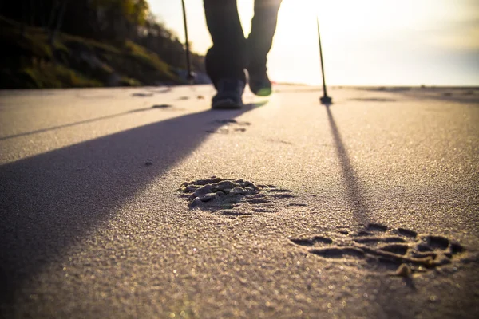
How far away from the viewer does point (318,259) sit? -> About 0.47 m.
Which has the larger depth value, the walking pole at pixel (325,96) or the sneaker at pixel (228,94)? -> Looks like the walking pole.
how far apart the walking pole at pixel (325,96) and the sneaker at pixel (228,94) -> About 0.51 m apart.
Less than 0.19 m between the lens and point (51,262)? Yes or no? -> No.
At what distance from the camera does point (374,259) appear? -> 0.47 m, roughly.
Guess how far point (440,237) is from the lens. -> Roughly 0.50 m.
